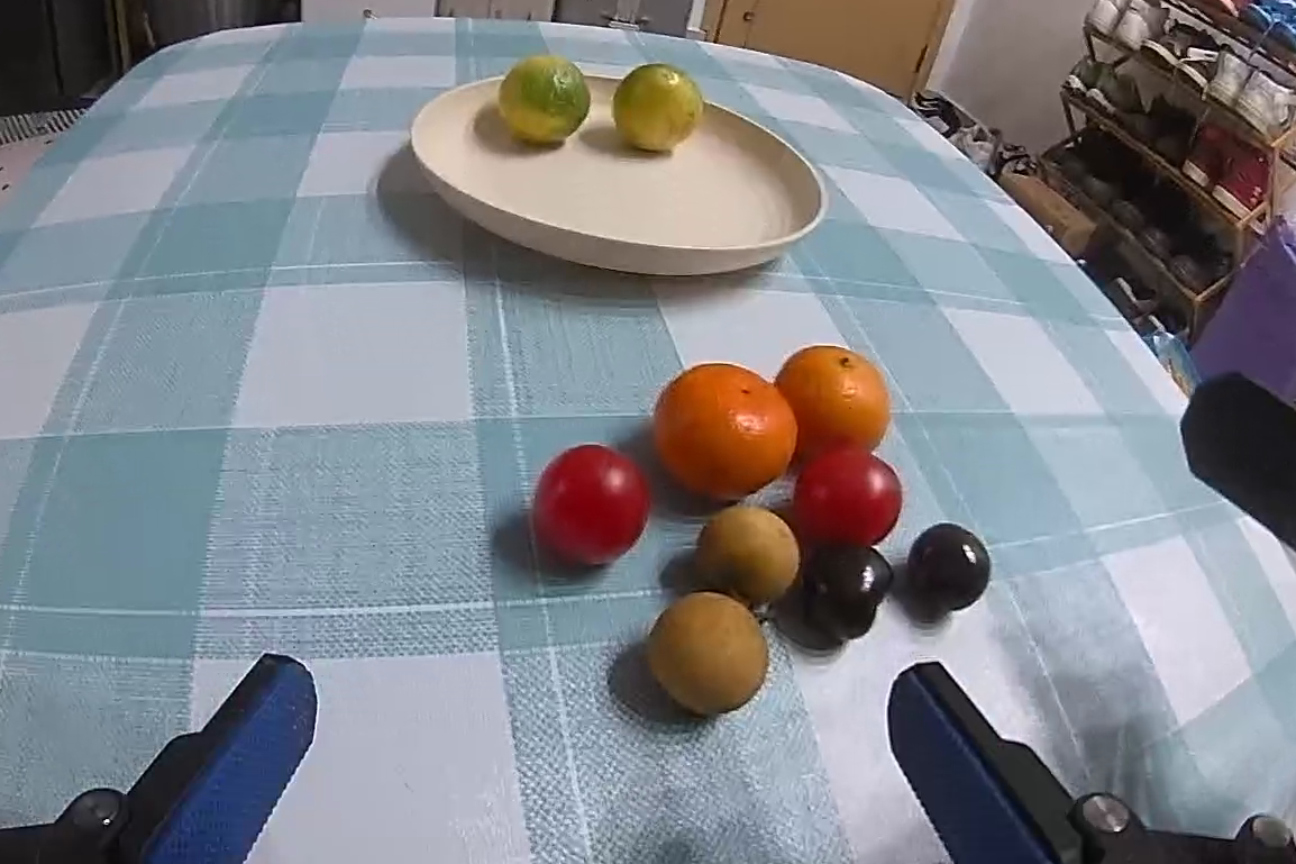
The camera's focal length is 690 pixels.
deeper object, the small brown fruit at [704, 653] vs the plate ... The plate
the small brown fruit at [704, 653] grasp width ... 0.031 m
sensor-to-yellow-green round fruit at [660, 106] distance ... 0.364 m
